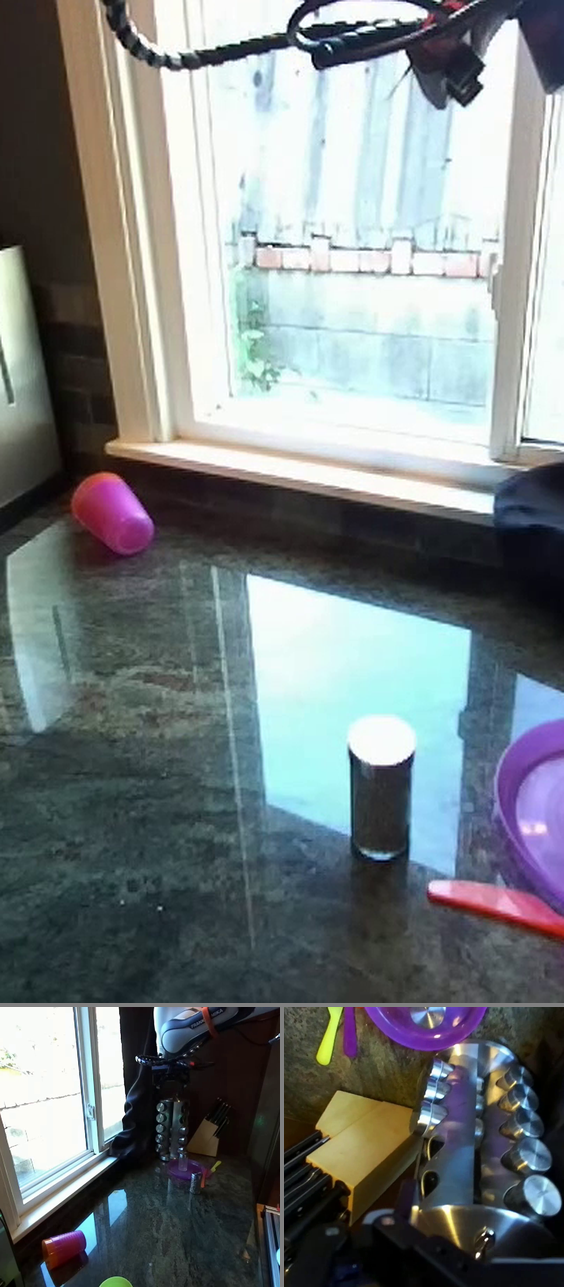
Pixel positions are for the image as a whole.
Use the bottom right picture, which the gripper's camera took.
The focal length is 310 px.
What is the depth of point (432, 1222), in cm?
27.7
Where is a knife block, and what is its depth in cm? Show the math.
Position in the image: (364, 1138)
Edges: (323, 1112), (395, 1180)
Size in pixels = √((395 − 323)² + (1180 − 1112)²) = 99 px
Actual size ≈ 17.6 cm
Distance = focal length × actual size / size in pixels = 310 × 17.6 / 99 = 55.1 cm
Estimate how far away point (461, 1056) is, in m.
0.512
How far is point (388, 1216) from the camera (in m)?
0.117
